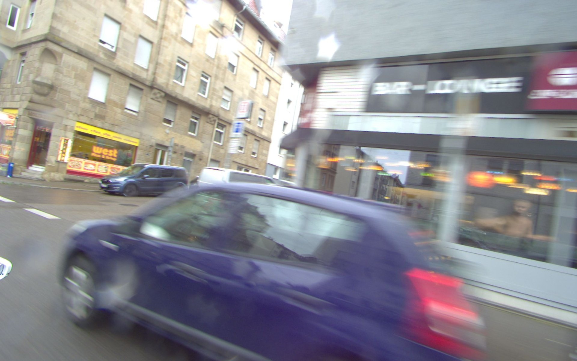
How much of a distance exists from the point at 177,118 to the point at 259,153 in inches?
429

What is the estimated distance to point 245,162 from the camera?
99.3ft

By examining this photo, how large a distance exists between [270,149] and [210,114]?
31.9 ft

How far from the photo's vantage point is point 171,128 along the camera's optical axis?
22.7 metres

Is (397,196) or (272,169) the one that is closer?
(397,196)

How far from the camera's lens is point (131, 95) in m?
19.7

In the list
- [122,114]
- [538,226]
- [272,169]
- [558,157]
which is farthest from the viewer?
[272,169]

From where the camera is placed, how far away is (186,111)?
23.3 m

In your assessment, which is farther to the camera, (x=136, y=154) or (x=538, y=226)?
(x=136, y=154)

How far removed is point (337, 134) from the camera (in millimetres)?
6420

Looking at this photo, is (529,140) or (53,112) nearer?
(529,140)

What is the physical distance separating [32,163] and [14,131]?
186cm

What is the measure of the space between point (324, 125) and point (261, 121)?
84.8 ft

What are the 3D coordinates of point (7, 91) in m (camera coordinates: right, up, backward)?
(-16.90, 5.57, -17.74)

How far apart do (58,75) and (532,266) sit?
21.1 m

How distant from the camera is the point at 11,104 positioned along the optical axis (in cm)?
1705

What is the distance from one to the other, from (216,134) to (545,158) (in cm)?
2784

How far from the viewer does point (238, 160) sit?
2927 centimetres

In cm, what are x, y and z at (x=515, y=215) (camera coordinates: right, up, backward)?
(577, -65, -759)

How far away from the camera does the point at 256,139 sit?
31.2 meters

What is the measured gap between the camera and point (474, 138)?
16.9 feet

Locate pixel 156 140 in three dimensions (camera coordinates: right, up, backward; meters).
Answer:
(-9.65, 3.33, -21.53)

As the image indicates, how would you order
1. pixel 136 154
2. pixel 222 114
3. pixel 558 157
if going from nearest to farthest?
pixel 558 157, pixel 136 154, pixel 222 114
